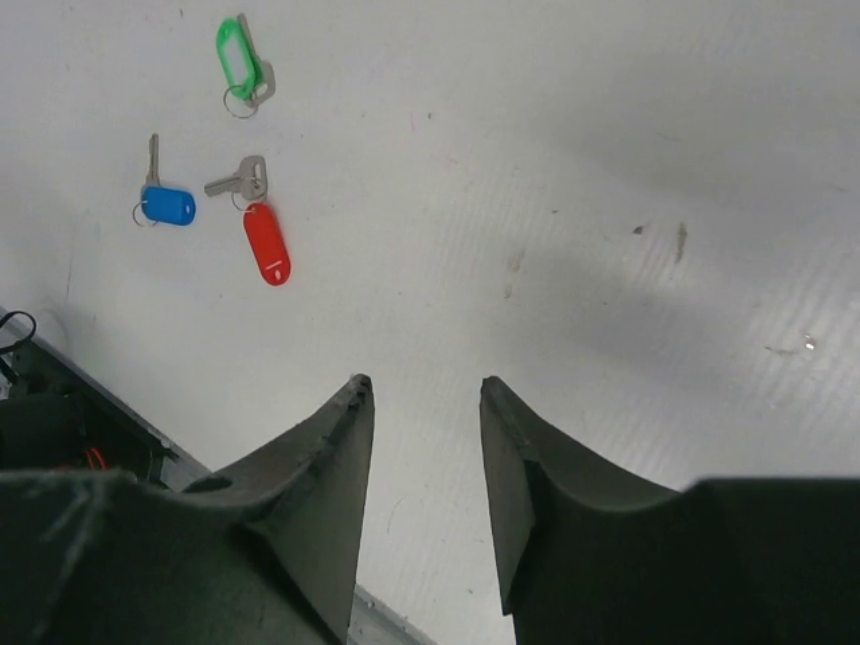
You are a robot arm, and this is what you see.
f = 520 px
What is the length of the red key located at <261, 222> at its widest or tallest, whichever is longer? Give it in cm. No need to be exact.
Approximately 5 cm.
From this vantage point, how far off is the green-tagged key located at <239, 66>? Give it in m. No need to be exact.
About 0.30 m from the camera.
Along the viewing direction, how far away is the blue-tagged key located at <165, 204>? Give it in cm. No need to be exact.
That's 34 cm.
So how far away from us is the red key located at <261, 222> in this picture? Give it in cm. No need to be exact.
Its depth is about 30 cm.
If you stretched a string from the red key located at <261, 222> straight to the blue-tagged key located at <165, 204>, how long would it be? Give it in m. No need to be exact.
It's about 0.09 m.
